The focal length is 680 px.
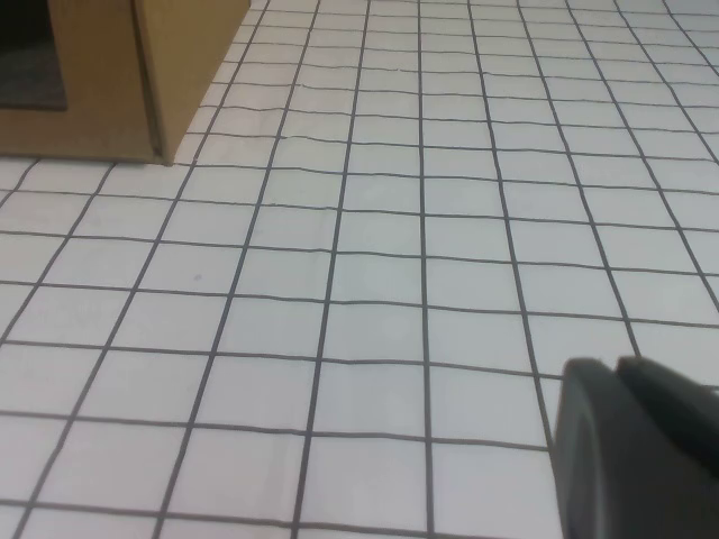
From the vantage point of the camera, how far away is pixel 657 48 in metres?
0.60

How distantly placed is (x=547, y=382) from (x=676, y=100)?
323mm

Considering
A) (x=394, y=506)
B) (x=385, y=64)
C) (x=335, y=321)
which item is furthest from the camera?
(x=385, y=64)

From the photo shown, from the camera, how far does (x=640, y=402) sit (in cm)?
9.4

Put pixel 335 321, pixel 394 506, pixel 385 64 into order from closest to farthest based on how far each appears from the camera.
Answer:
pixel 394 506 < pixel 335 321 < pixel 385 64

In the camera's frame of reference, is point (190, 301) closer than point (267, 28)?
Yes

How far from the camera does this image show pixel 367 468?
0.896 feet

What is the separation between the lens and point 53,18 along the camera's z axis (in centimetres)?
38.0

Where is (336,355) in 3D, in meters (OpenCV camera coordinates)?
(-0.007, 0.037, 0.319)

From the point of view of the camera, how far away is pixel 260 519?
0.26 metres

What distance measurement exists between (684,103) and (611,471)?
1.714ft

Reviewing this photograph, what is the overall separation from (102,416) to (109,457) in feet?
0.07

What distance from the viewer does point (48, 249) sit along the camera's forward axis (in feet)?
1.23

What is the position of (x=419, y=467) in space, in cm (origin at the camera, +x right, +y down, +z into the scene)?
(2.8, 7.7, 27.4)

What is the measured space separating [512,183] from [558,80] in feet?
0.54

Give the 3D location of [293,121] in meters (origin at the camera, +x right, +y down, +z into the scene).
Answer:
(-0.041, -0.113, 0.492)

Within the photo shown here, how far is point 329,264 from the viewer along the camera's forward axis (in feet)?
1.21

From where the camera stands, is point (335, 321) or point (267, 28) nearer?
point (335, 321)

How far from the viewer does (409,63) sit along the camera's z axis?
570 millimetres

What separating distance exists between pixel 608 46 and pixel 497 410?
431mm

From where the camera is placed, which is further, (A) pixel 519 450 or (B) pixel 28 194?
(B) pixel 28 194

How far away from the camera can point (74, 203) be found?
40.9cm
